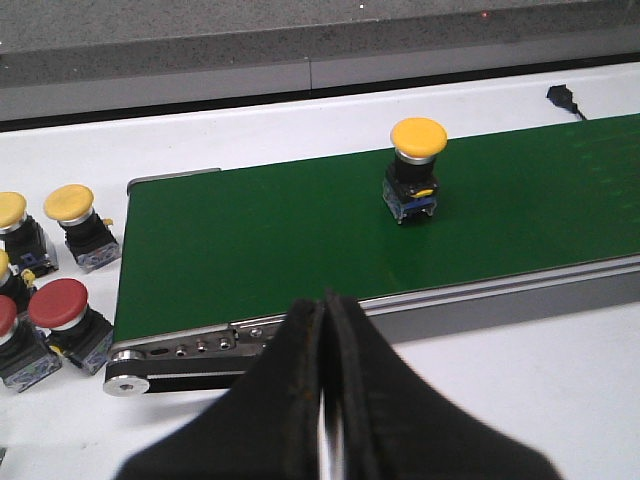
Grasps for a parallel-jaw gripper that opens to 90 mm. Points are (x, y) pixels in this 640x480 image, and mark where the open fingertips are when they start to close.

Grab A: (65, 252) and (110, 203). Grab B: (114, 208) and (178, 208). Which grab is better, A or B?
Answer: A

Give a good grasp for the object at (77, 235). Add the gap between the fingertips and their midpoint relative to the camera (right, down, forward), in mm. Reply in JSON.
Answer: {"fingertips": [[46, 242], [116, 209]], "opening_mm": 60, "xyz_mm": [-202, 5, 422]}

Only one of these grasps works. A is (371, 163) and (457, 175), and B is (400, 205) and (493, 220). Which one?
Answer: A

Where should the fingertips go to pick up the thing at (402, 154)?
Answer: [[372, 162], [456, 173]]

